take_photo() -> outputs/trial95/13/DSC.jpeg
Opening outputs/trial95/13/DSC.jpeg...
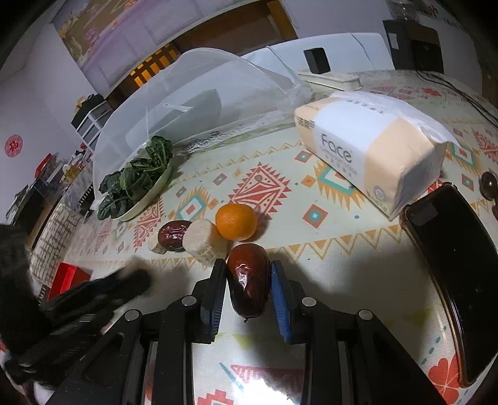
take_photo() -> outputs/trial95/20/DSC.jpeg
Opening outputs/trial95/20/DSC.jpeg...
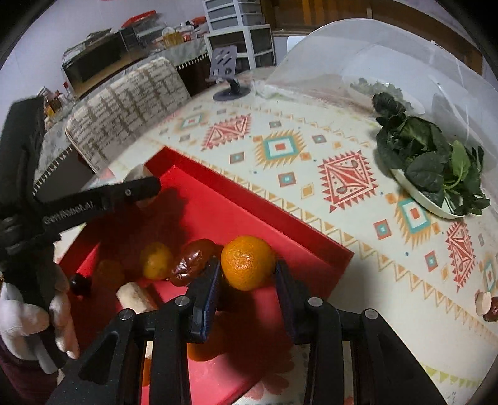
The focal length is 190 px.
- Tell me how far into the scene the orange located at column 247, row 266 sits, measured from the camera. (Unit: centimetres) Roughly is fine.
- 11cm.
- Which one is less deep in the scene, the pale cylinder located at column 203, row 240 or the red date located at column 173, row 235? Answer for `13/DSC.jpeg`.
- The pale cylinder is the nearer one.
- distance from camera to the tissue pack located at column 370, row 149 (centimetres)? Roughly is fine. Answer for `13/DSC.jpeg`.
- 10cm, roughly.
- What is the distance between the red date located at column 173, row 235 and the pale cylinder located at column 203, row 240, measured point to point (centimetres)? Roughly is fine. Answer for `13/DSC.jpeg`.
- I get 5cm.
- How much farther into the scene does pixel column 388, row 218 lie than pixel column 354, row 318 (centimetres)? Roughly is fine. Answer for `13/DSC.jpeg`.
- By about 6cm.
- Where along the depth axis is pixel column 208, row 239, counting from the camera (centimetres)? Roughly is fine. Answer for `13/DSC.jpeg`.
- Its depth is about 15cm.
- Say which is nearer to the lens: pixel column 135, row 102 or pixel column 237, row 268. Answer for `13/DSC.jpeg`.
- pixel column 237, row 268
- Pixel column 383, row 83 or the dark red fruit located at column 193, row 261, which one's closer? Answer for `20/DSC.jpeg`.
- It looks like the dark red fruit located at column 193, row 261 is nearer.
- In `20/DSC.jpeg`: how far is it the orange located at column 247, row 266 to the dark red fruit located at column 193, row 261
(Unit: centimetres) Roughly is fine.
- approx 5cm
